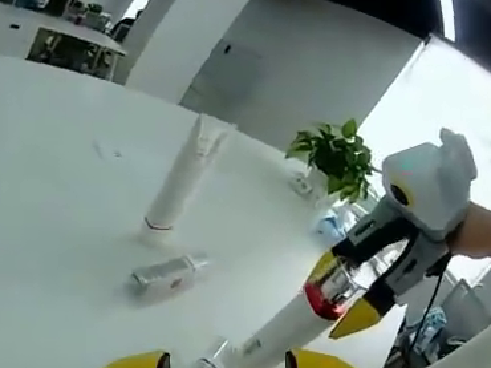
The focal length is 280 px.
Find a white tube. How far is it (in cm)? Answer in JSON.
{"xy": [209, 133], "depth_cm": 29.3}
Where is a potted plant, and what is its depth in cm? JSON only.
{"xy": [331, 148], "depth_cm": 99.9}
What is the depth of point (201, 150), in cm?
30.0
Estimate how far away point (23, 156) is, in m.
0.337
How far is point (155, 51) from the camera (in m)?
2.261
